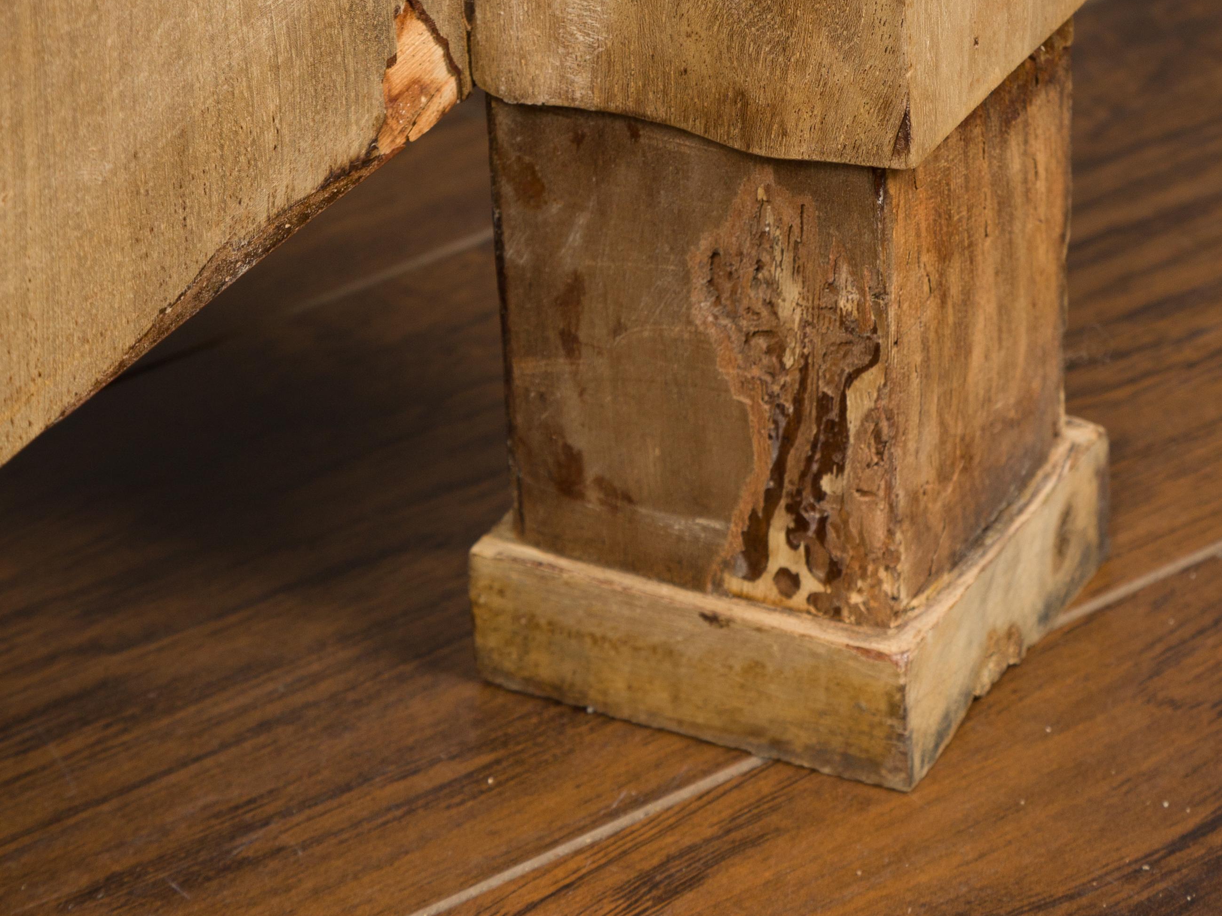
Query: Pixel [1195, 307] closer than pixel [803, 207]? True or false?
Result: false
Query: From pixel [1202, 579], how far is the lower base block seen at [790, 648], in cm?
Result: 9
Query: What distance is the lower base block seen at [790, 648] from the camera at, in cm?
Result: 92
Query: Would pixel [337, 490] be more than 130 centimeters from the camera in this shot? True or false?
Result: false
